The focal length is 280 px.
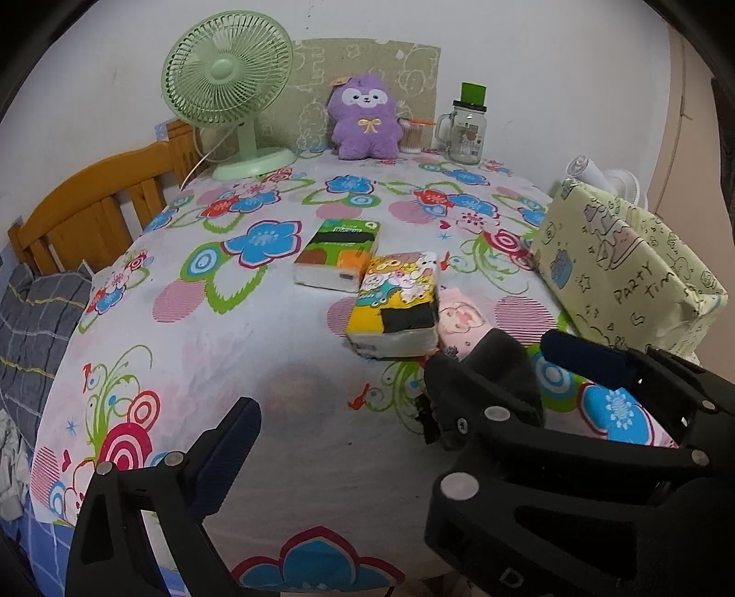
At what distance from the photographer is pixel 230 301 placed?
0.673 ft

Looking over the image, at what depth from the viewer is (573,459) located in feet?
0.142

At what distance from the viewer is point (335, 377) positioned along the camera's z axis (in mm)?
164

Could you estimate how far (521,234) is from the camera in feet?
0.978

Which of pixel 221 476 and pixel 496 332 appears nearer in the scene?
pixel 221 476

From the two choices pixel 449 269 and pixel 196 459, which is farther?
pixel 449 269

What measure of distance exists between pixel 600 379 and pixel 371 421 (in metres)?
0.121

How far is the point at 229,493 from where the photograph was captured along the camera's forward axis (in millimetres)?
111

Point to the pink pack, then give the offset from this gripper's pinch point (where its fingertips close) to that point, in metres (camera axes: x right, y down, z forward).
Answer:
(460, 322), offset (0.060, -0.034, 0.052)

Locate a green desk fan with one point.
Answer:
[230,78]

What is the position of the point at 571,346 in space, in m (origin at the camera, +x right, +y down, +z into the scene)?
(0.102, 0.013, 0.117)

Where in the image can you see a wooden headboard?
(92,202)

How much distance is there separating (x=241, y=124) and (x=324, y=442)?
55.2 centimetres

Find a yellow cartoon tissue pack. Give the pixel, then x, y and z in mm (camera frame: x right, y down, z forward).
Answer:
(395, 303), at (15, -10, 166)

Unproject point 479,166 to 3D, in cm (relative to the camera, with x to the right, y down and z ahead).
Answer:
(23.6, -33.6, 51.7)

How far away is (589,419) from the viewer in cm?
13.9

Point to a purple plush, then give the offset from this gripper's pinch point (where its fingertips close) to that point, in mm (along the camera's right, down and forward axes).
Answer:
[365, 120], offset (-9, -416, 308)

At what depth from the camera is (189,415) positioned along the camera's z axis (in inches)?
5.43

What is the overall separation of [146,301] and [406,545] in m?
0.277

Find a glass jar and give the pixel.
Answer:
(469, 129)

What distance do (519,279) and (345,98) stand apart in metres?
0.487

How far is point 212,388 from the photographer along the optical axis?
152mm

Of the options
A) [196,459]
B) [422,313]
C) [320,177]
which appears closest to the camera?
[196,459]
